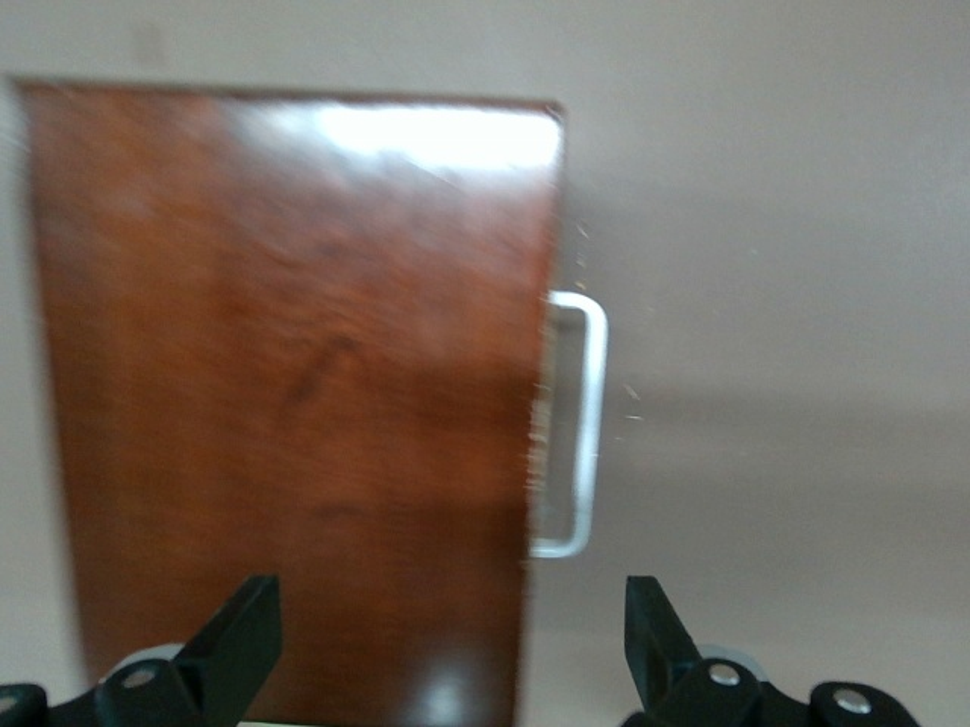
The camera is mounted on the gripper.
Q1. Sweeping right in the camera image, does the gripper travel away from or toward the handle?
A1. Toward

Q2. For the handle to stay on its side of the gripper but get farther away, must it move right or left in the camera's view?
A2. Right

